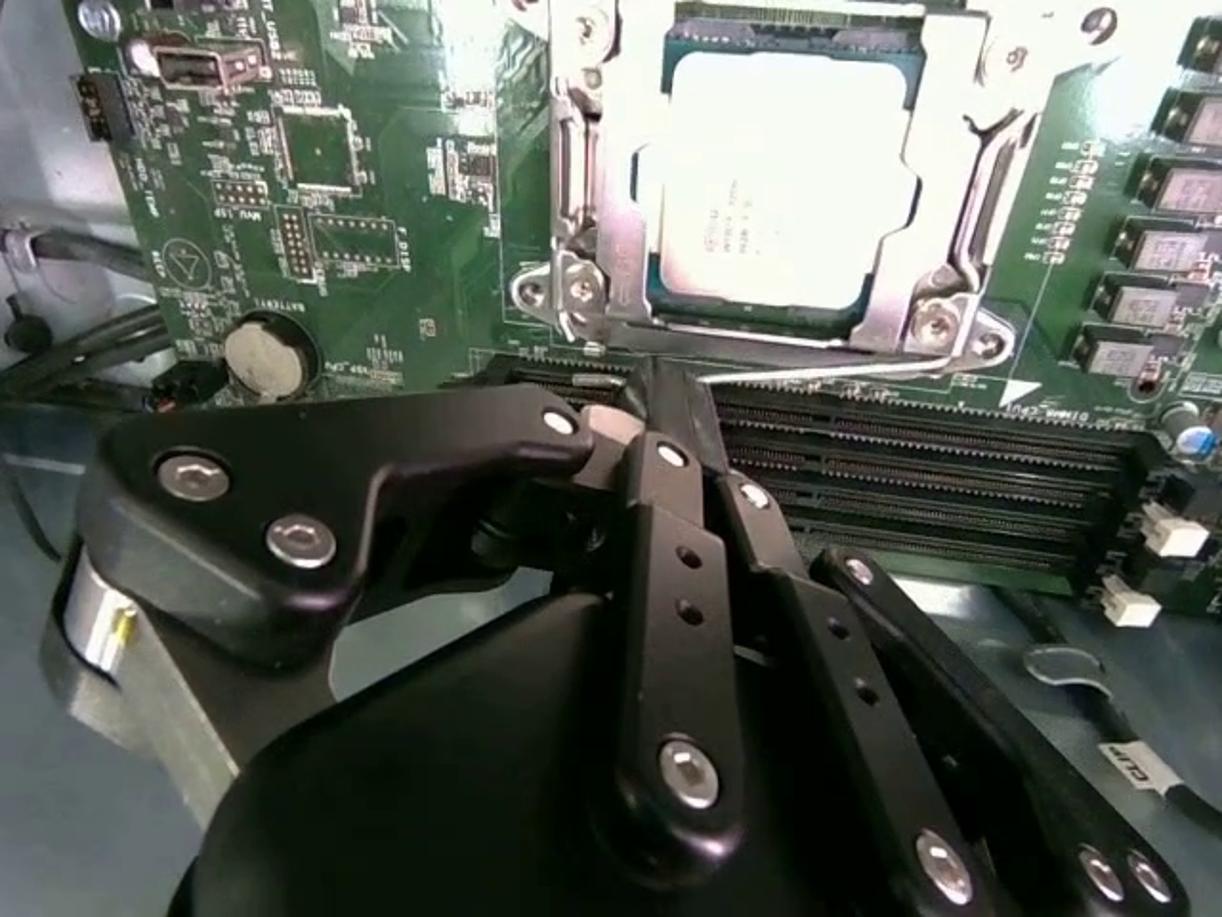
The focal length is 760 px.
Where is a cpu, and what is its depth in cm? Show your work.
Pixel: (781, 176)
Endpoints: (779, 307), (797, 55)
Span in the image = √((797 − 779)² + (307 − 55)²) = 253 px
Actual span ≈ 4.4 cm
Depth = focal length × actual span / span in the image = 760 × 4.4 / 253 = 13.2 cm
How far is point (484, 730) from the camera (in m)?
0.070
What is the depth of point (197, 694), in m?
0.067
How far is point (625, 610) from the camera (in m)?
0.084
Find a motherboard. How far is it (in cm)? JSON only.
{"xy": [384, 191], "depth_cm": 15.8}
